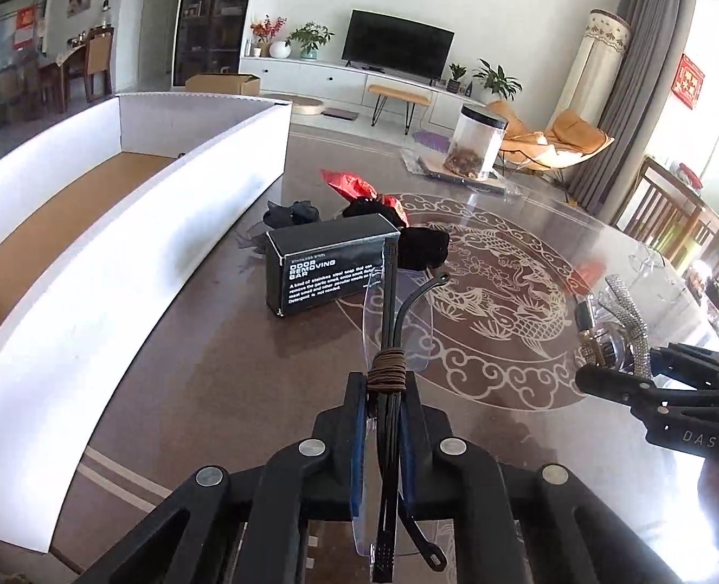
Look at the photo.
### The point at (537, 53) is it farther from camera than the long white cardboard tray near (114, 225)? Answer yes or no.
Yes

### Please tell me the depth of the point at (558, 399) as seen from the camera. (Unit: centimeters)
It's about 24.6 cm away.

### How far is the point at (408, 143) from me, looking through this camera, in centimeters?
Maybe 226.5 cm.

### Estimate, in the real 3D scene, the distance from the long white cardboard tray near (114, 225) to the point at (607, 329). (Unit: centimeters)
Estimated: 32.0 cm.

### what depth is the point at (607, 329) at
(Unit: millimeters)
Approximately 186 mm.

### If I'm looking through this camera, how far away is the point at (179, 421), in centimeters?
About 18.0 cm.

